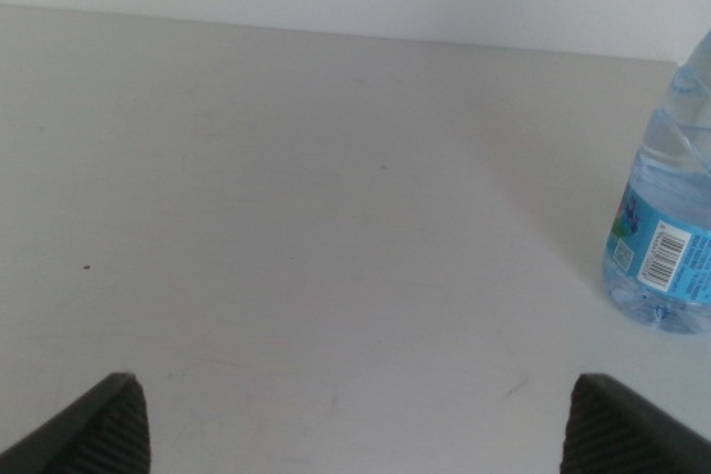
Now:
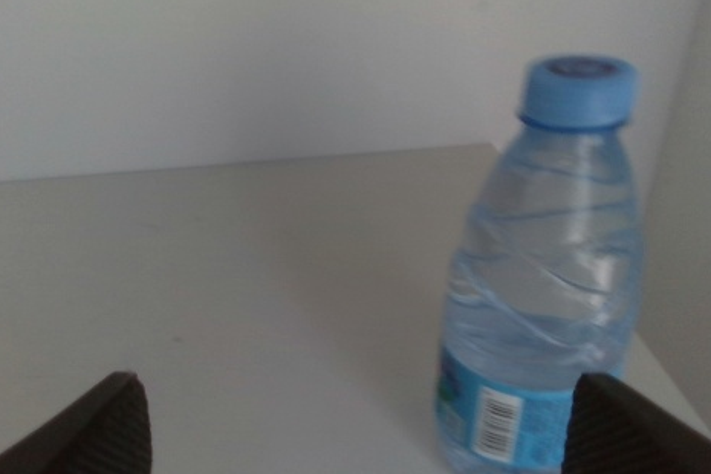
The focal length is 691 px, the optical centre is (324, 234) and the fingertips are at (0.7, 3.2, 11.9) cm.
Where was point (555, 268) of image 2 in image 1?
out of view
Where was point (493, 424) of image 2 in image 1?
[661, 255]
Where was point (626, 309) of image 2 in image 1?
out of view
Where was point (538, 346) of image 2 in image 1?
out of view
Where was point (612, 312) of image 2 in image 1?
out of view
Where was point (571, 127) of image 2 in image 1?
out of view
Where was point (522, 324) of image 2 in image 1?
[706, 168]
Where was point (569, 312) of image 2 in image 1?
out of view
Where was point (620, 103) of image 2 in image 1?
out of view
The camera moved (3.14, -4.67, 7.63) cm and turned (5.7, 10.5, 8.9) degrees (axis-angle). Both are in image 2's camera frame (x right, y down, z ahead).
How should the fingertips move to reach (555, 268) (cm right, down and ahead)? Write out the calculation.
Match in image 1: out of view, so can't triangulate
Depth by eye ≈ 22.7 cm
Right of the camera = (x - centre x) * depth / focal length = (555 - 324) * 22.7 / 691 = 7.6 cm
Down from the camera = (y - centre y) * depth / focal length = (268 - 234) * 22.7 / 691 = 1.1 cm
From the fingertips = (right, down, depth) - fingertips = (7.6, 1.1, 22.7) - (0.7, 3.2, 11.9) = (6.9, -2.1, 10.8) cm
If I closed now, would that point be between the fingertips? no
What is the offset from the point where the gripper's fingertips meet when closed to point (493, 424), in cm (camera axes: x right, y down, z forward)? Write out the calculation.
Match in image 1: (661, 255)
Lens distortion: small
Corrected for the turn = (661, 255) rotated by (-5.7, -10.5, -8.9) degrees = (521, 281)
Disparity in y = 281 - 424 = -143 px
Pixels from centre = 281 - 234 = 47 px
Depth = (focal length * move down - pixels from centre * move ahead) / disparity = (691 * (-4.67) - 47 * 7.63) / (-143) = (-3226.97 - 358.61) / (-143) = -3585.58 / (-143) = 25.1 cm
Right of the camera = (x - centre x) * depth / focal length = (493 - 324) * 25.1 / 691 = 6.1 cm
Down from the camera = (y - centre y) * depth / focal length = (424 - 234) * 25.1 / 691 = 6.9 cm
From the fingertips = (right, down, depth) - fingertips = (6.1, 6.9, 25.1) - (0.7, 3.2, 11.9) = (5.4, 3.7, 13.2) cm
If I closed now, would that point be between the fingertips? no
